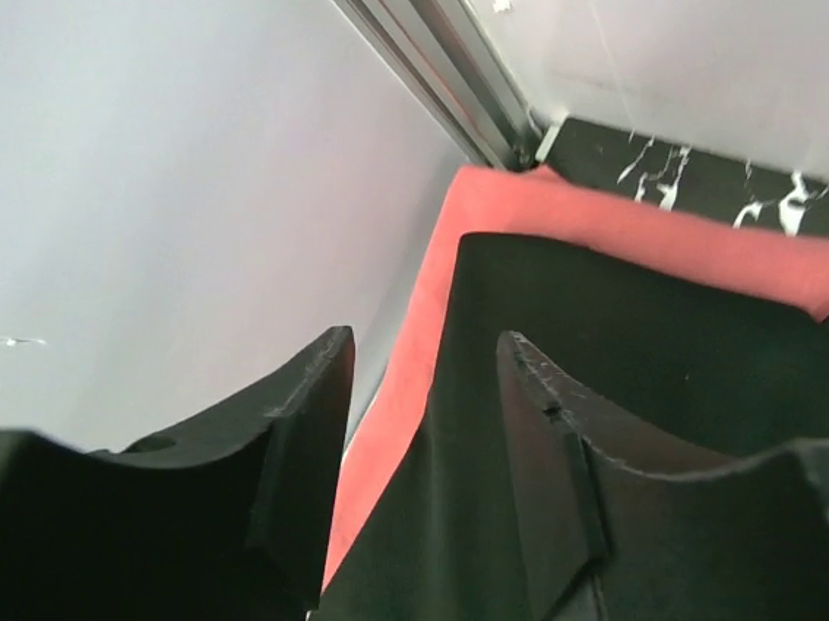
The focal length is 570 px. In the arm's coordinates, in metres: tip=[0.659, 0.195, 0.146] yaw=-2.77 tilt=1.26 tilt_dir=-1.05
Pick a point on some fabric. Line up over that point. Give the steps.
Fabric: pixel (818, 276)
Where the gripper would land: (524, 398)
Gap right in the picture ≈ 0.108 m
Gap up in the picture ≈ 0.038 m
Picture right, in the arm's axes = (cos(yaw), sin(yaw)) = (cos(-2.77), sin(-2.77)) = (-0.932, -0.363)
Picture up, in the arm's axes = (-sin(yaw), cos(yaw)) = (0.363, -0.932)
Move = gap right * picture right + gap up * picture up = 0.108 * (-0.932, -0.363) + 0.038 * (0.363, -0.932) = (-0.087, -0.075) m
Goal = tip + move = (0.659, 0.195) + (-0.087, -0.075) = (0.572, 0.120) m
Distance to move = sqrt((-0.087)^2 + (-0.075)^2) = 0.115 m
Lined up before the move (within 0.02 m)? 0.115 >= 0.02, so no
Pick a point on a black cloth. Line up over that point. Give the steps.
Black cloth: pixel (737, 373)
Where the gripper would land: (524, 398)
Gap right in the picture ≈ 0.076 m
Gap up in the picture ≈ 0.005 m
Picture right, in the arm's axes = (cos(yaw), sin(yaw)) = (cos(-2.77), sin(-2.77)) = (-0.932, -0.363)
Picture up, in the arm's axes = (-sin(yaw), cos(yaw)) = (0.363, -0.932)
Move = gap right * picture right + gap up * picture up = 0.076 * (-0.932, -0.363) + 0.005 * (0.363, -0.932) = (-0.069, -0.032) m
Goal = tip + move = (0.659, 0.195) + (-0.069, -0.032) = (0.590, 0.163) m
Distance to move = sqrt((-0.069)^2 + (-0.032)^2) = 0.076 m
Lined up before the move (within 0.02 m)? 0.076 >= 0.02, so no
